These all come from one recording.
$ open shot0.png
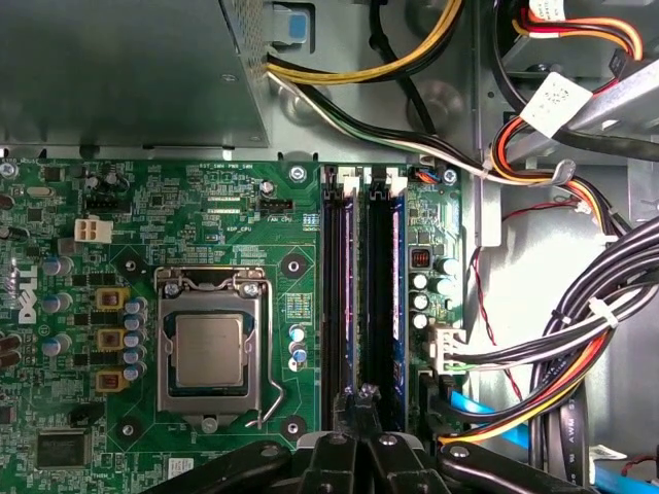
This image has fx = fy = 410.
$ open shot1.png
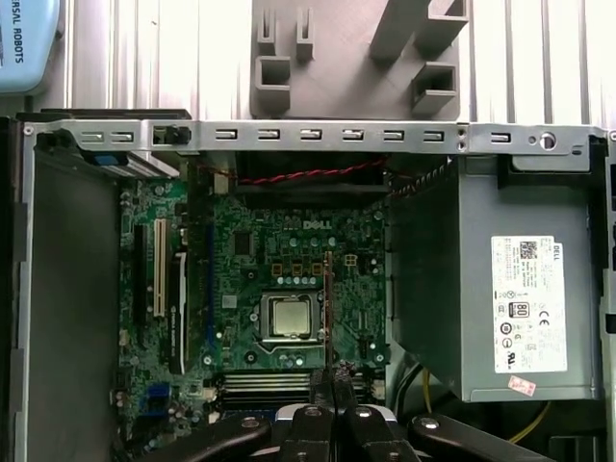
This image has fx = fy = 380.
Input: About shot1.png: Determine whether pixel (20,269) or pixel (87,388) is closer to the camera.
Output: Pixel (20,269).
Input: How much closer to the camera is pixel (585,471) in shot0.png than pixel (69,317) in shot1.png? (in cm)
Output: 13 cm.
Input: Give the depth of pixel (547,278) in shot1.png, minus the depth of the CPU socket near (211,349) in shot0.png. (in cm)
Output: 4 cm.
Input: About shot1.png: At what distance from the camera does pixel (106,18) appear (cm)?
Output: 37 cm.
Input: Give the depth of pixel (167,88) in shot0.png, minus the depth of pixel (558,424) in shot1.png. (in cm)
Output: -12 cm.
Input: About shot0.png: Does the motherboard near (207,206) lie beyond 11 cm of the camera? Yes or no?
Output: Yes.
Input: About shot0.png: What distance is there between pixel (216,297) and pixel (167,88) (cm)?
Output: 9 cm.
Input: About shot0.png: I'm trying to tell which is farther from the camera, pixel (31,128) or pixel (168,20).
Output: Pixel (31,128).
